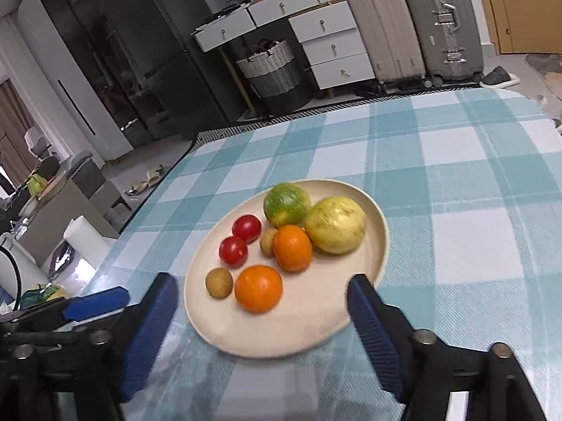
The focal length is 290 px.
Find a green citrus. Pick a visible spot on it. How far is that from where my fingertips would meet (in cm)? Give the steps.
Where the fingertips would meet: at (264, 286), depth ≈ 12.9 cm
Green citrus: at (286, 204), depth ≈ 27.9 cm
Forward = object depth - fingertip depth = 27.9 - 12.9 = 15.0 cm
Right of the fingertips ≈ 2.3 cm
Down from the fingertips ≈ -3.9 cm
Total distance = √(forward² + right² + down²) = √(15.0² + 2.3² + (-3.9)²) = 15.7 cm
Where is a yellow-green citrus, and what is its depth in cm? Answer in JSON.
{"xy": [336, 224], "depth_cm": 23.0}
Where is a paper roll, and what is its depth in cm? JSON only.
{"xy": [84, 234], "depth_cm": 60.3}
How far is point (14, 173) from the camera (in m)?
3.152
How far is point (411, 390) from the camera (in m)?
0.058
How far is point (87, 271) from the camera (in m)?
0.672
